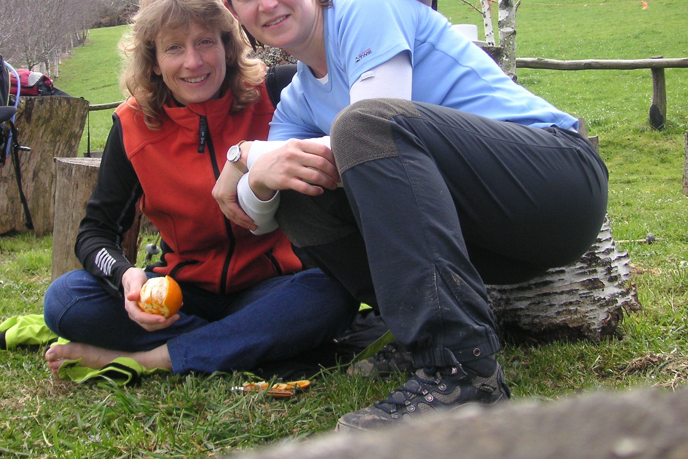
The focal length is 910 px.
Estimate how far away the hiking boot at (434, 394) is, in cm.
144.0
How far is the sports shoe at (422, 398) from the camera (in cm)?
144.0
